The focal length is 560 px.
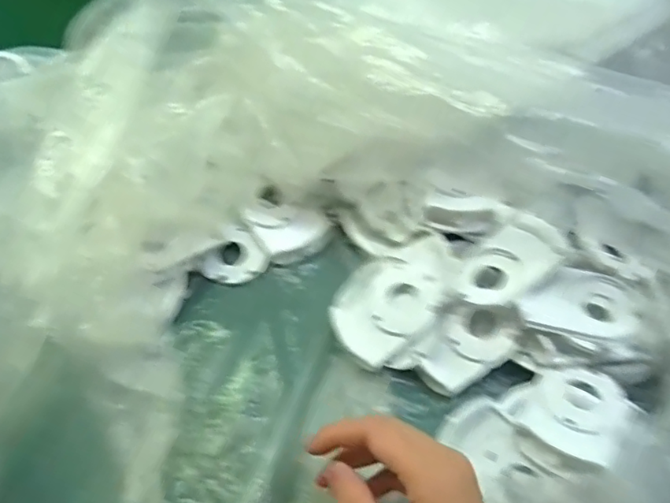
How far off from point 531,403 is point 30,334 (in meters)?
0.335

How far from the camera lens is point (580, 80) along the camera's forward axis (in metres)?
0.402

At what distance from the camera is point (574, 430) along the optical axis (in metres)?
0.369

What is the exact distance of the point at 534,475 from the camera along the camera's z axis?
357 millimetres

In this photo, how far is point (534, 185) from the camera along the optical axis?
0.469 metres

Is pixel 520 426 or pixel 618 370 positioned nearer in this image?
pixel 520 426

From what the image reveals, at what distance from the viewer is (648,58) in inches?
17.07

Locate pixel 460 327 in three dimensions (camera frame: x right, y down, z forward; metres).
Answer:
(0.093, 0.056, 0.415)

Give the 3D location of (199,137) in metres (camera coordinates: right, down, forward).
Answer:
(-0.099, -0.084, 0.413)

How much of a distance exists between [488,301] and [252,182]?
0.216m

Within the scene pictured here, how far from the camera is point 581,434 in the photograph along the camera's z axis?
1.203 ft

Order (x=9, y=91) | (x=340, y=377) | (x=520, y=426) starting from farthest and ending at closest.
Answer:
(x=9, y=91) > (x=340, y=377) > (x=520, y=426)

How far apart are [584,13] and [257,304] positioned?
0.338 meters

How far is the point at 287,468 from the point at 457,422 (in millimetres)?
119

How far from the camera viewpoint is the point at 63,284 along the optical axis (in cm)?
37.0

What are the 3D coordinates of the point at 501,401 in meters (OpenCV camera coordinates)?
(0.115, 0.103, 0.383)

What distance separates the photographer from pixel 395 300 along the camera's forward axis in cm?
42.2

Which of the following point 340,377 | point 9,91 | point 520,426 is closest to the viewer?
point 520,426

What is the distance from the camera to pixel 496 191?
46.9 cm

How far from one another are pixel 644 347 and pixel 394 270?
0.184m

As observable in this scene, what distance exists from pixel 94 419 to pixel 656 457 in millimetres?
364

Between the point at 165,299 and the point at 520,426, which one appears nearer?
the point at 520,426

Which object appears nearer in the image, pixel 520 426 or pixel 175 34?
pixel 520 426
